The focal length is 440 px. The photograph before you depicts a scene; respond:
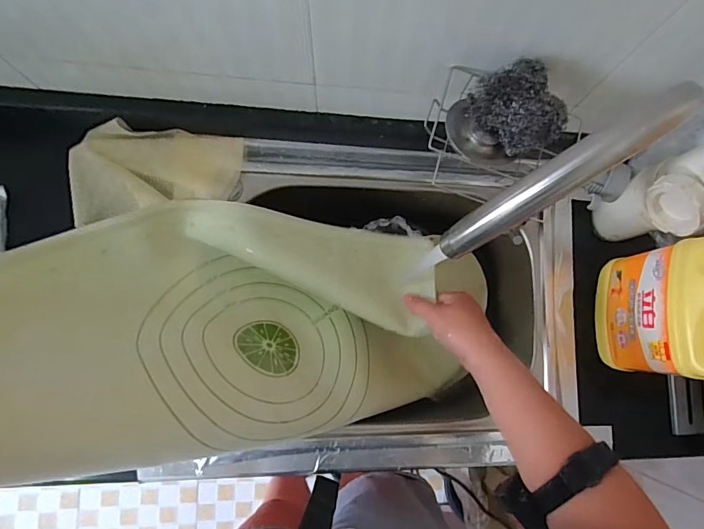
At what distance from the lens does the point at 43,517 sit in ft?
4.208

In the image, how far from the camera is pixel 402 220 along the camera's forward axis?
59.9 cm

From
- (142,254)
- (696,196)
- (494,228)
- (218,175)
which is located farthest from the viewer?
(218,175)

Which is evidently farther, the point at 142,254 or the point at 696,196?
the point at 142,254

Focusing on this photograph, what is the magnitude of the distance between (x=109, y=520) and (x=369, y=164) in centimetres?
128.5

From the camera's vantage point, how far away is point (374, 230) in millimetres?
585

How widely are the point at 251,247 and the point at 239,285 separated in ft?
0.209

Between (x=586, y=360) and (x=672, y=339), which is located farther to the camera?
(x=586, y=360)

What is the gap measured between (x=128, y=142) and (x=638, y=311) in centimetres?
64.2

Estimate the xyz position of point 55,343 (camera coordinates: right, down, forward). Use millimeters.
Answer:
(-284, 79, 466)

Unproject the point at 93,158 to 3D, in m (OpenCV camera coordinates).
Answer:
(-0.305, -0.124, 0.588)

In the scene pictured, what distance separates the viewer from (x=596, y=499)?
32.6 centimetres

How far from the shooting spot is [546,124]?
431 mm

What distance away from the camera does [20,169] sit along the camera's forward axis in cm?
57.8

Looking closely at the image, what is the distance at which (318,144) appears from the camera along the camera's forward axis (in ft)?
1.973

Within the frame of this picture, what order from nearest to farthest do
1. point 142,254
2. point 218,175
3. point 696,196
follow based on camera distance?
point 696,196 → point 142,254 → point 218,175

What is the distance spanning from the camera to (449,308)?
18.95 inches

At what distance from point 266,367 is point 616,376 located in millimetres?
467

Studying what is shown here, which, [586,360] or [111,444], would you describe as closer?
[111,444]

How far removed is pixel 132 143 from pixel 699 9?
27.25 inches

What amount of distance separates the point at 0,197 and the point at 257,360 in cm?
35.7

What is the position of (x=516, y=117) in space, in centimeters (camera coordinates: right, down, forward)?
(16.2, -14.0, 42.2)

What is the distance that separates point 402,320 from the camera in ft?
1.709
